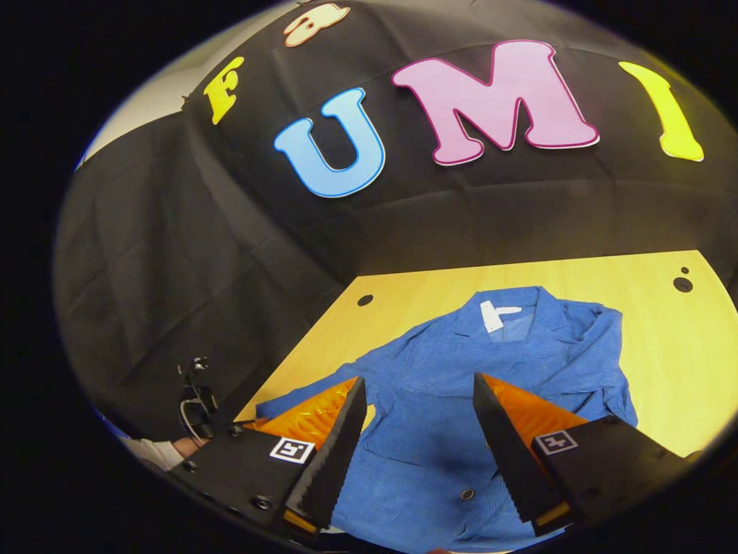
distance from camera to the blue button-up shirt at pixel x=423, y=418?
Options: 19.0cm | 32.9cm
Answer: 32.9cm
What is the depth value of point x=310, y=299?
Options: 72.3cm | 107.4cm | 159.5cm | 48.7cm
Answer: 107.4cm
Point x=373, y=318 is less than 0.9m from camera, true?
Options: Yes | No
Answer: Yes
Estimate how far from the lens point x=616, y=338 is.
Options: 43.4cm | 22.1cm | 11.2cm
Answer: 22.1cm
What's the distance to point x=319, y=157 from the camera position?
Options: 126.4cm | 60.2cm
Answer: 60.2cm
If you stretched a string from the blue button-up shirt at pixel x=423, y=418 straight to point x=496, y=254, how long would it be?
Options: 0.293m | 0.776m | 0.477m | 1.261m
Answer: 0.477m
